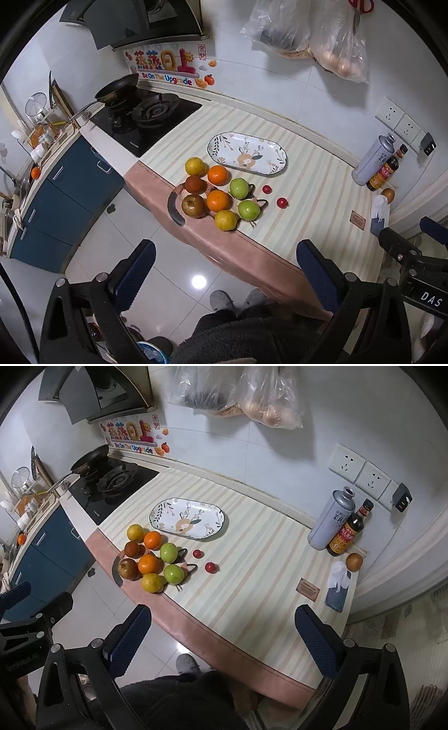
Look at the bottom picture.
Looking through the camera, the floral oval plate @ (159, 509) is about 24.1 inches away.
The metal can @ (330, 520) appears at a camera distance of 16.6 inches.
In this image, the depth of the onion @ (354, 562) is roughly 18.4 inches.
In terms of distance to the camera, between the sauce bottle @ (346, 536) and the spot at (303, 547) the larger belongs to the spot at (303, 547).
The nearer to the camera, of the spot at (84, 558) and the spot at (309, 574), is the spot at (309, 574).
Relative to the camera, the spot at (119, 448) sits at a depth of 35.5 inches.
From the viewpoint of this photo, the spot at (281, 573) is 19.9 inches away.
